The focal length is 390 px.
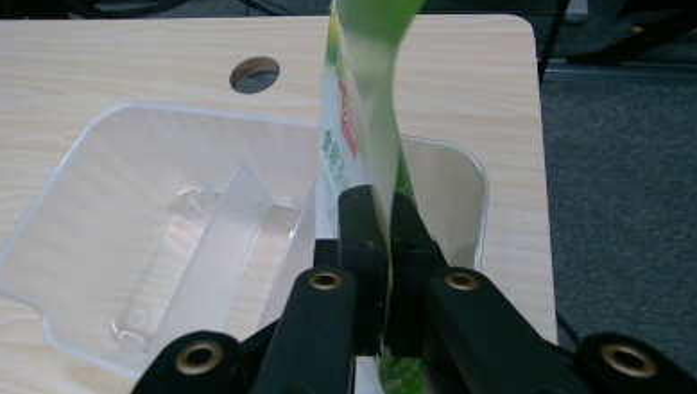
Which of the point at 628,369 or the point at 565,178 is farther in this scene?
the point at 565,178

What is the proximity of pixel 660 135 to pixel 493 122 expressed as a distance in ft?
3.074

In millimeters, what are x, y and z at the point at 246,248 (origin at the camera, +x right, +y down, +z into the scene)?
(-70, 35, 265)

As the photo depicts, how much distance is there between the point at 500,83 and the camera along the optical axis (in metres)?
0.325

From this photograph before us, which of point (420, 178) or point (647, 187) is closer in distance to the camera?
point (420, 178)

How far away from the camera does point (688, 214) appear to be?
2.870ft

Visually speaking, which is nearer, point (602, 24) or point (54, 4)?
point (602, 24)

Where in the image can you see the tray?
(92, 196)

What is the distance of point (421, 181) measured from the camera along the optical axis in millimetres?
220

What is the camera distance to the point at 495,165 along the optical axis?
11.36 inches

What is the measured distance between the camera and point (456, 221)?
0.733 feet

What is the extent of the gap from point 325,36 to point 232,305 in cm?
26.6

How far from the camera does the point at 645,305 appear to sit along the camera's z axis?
800mm

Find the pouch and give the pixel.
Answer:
[364, 115]

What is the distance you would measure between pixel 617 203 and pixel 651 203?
0.070 m

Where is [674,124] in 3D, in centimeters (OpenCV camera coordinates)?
(80.6, -18.0, 98.2)

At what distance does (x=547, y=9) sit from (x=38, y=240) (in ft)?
4.699

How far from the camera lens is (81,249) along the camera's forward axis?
0.235m

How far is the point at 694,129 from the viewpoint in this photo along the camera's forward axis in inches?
38.15
